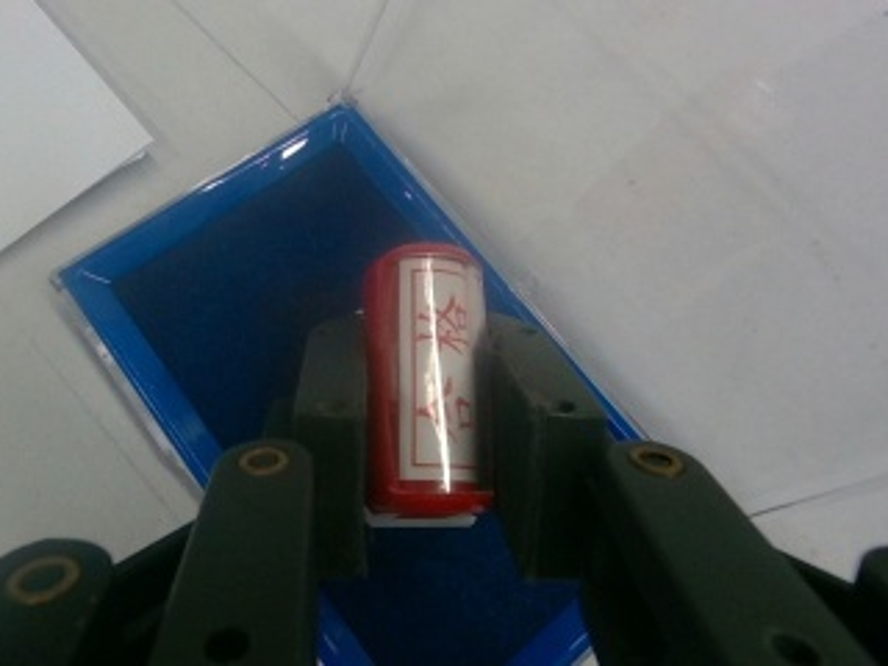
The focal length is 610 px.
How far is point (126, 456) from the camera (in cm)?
14.0
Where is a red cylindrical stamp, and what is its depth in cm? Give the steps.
Pixel: (423, 281)
Endpoints: (425, 245), (429, 514)
Apparent size = sqrt((429 - 425)^2 + (514 - 245)^2) = 269 px
True size: about 4.1 cm
Depth = focal length * true size / apparent size = 610 * 4.1 / 269 = 9.3 cm
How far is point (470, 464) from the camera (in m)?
0.09
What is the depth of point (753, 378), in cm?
15.8
